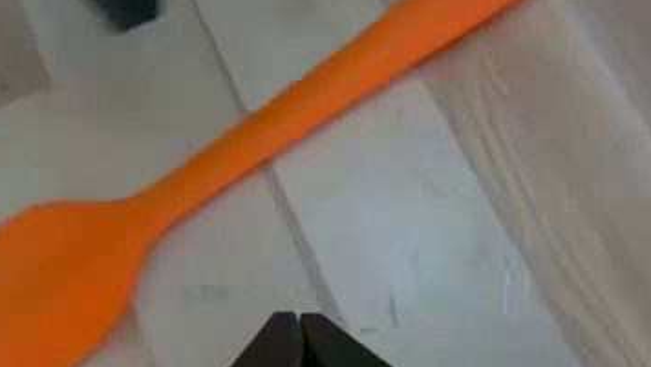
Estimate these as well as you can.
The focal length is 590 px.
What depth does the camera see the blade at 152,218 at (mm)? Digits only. 134
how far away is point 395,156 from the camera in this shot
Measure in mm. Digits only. 148
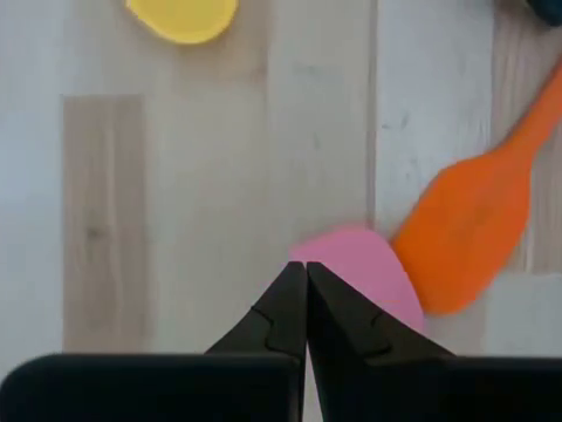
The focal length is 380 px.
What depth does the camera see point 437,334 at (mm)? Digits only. 151
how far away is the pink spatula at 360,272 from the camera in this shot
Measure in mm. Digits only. 146
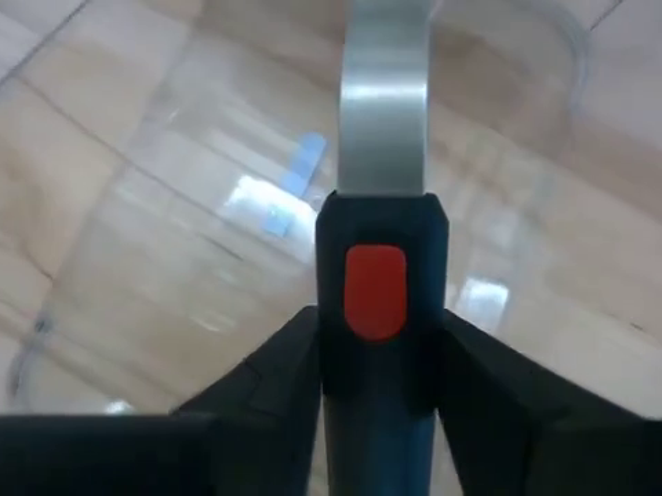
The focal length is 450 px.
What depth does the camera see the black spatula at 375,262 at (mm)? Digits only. 84
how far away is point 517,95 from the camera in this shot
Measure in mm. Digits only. 169
